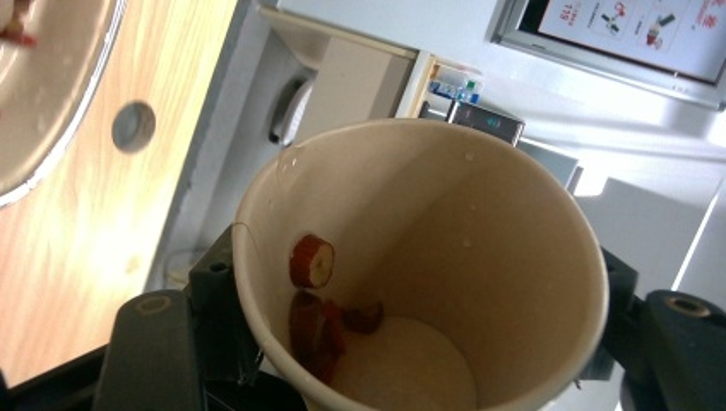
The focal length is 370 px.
In terms of distance to the camera, which is greater: the spot at pixel (115,262) or the spot at pixel (641,209)?
I'd go with the spot at pixel (641,209).
Tell me the depth offset from the spot at pixel (125,38) to the spot at pixel (170,132). (in metres) Roughly is fine.
The spot at pixel (170,132) sits 0.1 m further back.
The spot at pixel (618,211) or the spot at pixel (377,45): which one is nearer the camera?
The spot at pixel (377,45) is closer.
Distance between the spot at pixel (170,132) and the spot at pixel (125,38) please
(in metres) Roughly is fine.
They're about 0.1 m apart.
distance from camera to the spot at pixel (237,29) (metres)? Roughly is fine.
Close to 1.4 m.
what is distance between the spot at pixel (618,211) and the spot at pixel (237,29)
(in metres) Roughly is fine.
roughly 2.1 m
